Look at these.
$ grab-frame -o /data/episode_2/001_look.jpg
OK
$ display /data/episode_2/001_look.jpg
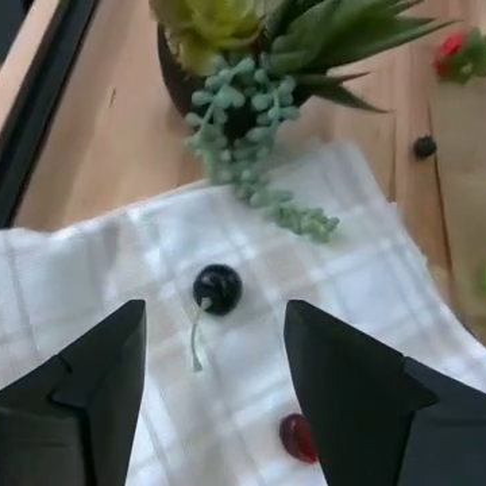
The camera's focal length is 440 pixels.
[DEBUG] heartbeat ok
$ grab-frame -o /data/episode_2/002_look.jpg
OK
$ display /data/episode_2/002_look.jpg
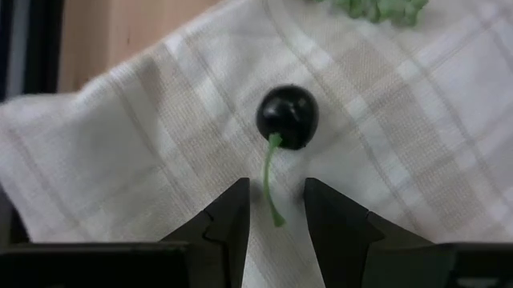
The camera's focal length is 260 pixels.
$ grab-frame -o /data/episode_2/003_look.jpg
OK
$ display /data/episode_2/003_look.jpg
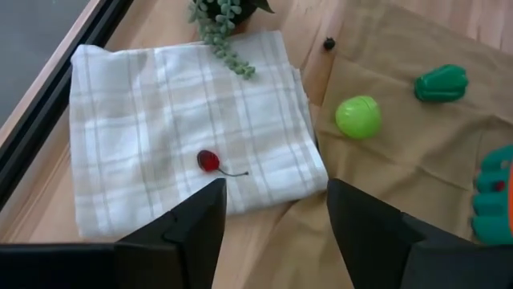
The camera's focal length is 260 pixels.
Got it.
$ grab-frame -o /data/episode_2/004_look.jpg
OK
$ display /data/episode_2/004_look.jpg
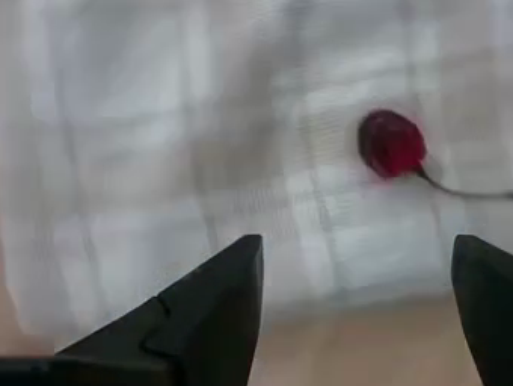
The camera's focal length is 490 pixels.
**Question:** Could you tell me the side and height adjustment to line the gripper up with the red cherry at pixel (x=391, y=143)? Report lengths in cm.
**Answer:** 1.1 centimetres to the right, 1.2 centimetres up.

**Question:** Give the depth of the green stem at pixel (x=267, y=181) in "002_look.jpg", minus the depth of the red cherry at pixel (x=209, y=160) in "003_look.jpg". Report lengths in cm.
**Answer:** -15.2 centimetres.

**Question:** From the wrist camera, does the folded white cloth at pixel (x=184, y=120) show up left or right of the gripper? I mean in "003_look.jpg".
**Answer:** Left.

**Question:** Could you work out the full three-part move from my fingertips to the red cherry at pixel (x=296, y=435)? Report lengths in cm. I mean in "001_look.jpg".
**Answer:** 4.1 centimetres to the right, 9.3 centimetres down, 6.0 centimetres forward.

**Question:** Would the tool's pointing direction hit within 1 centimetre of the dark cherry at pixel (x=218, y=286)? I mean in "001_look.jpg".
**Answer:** No.

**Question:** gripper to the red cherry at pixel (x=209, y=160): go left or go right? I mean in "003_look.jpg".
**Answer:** Left.

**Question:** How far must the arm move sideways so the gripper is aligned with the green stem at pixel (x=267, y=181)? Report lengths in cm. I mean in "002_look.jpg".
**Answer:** 0.6 centimetres to the left.

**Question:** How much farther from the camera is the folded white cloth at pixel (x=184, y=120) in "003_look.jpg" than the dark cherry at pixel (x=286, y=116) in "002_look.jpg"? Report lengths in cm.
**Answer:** 17.8 centimetres.

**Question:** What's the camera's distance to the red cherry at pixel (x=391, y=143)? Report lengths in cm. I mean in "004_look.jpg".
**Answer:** 15.6 centimetres.

